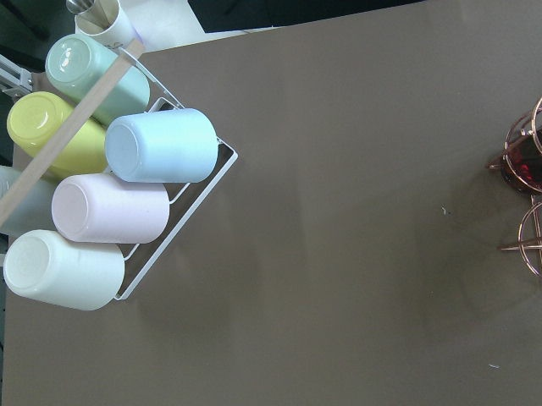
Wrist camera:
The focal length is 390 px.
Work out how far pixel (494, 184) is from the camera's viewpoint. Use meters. roughly 0.43 meters
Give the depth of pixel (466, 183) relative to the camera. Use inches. roughly 17 inches
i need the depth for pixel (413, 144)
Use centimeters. roughly 45 centimeters
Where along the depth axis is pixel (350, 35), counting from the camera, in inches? roughly 19 inches
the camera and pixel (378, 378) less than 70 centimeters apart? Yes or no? yes
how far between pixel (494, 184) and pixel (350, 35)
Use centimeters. roughly 25 centimeters
